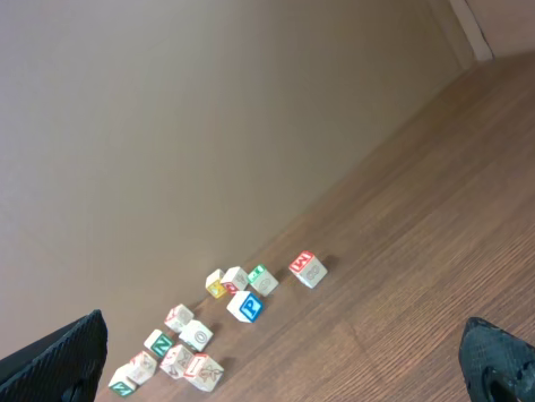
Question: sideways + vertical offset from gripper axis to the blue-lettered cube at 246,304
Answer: 2.1in to the left; 10.2in down

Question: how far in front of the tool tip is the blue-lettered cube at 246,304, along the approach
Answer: 12.4in

